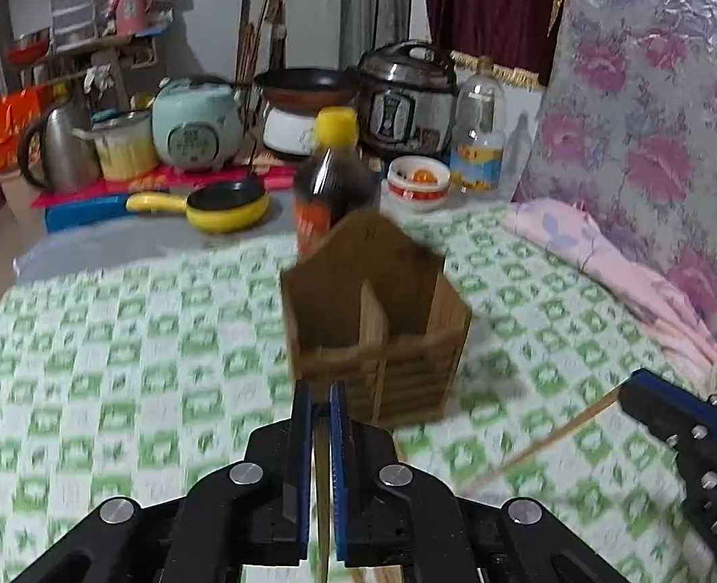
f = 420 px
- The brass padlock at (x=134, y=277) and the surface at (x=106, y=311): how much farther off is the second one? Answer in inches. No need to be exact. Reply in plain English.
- This photo doesn't show any brass padlock.
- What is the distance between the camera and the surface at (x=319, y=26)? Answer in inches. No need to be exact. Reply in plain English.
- Measured from the camera, the surface at (x=319, y=26) is 75in away.
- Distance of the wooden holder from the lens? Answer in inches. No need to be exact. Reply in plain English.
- The distance between the lens and the wooden holder is 12in.
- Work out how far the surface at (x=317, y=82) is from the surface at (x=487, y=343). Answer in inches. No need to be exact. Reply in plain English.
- The vector from the surface at (x=317, y=82) to the surface at (x=487, y=343) has a length of 30in.
